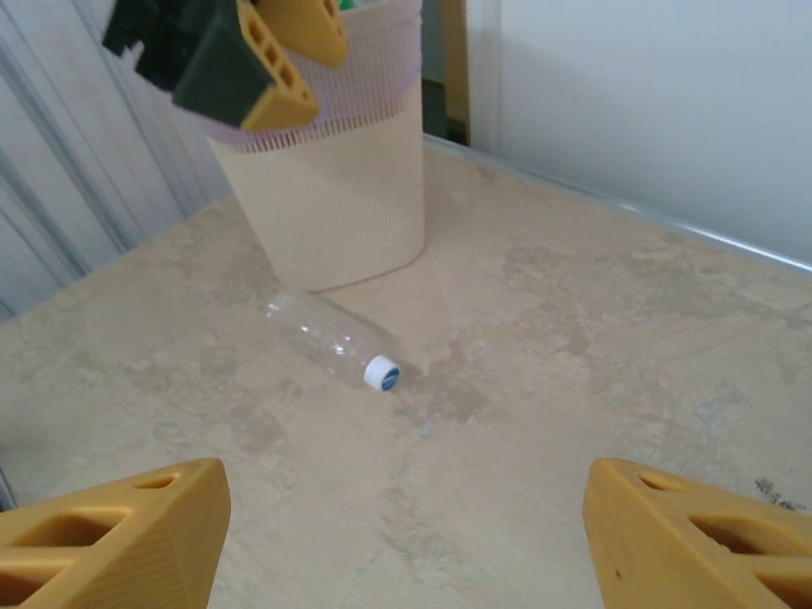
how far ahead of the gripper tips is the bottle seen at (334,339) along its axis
362 millimeters
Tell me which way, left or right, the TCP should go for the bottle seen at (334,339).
Left
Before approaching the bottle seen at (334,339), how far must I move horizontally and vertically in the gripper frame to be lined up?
74 millimeters to the left, then 187 millimeters down
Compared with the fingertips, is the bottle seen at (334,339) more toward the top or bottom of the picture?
Top
